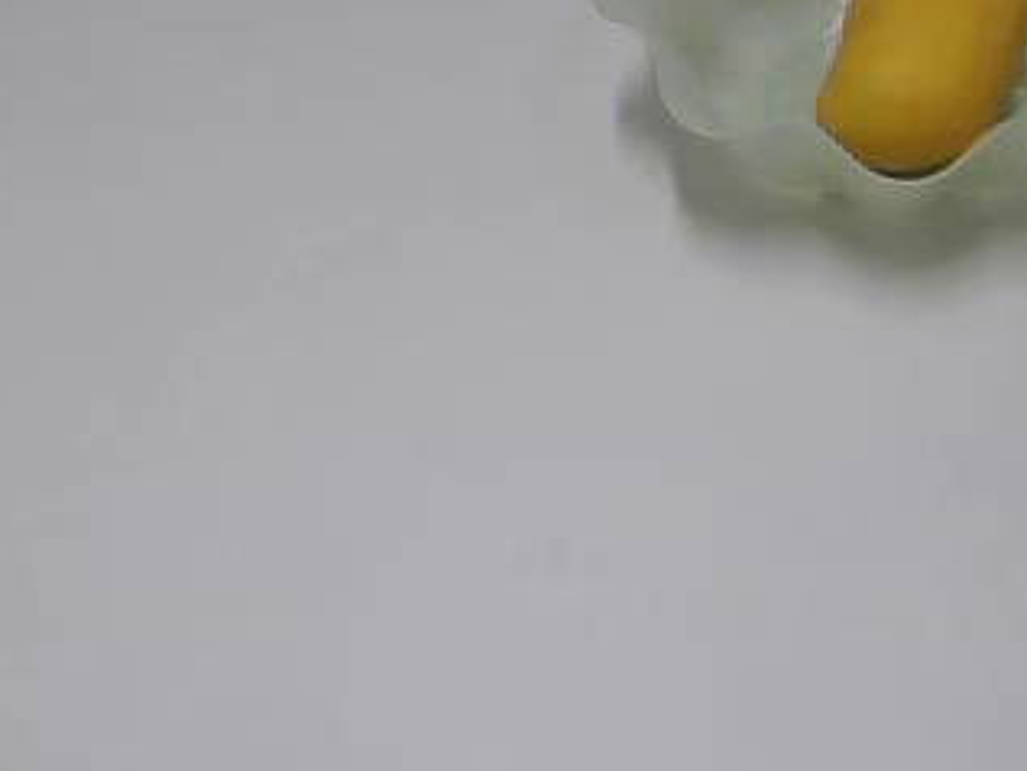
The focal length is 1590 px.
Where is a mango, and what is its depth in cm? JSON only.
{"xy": [924, 72], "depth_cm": 54.0}
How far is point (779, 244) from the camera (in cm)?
54.6
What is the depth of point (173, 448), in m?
0.486
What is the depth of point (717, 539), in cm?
46.1
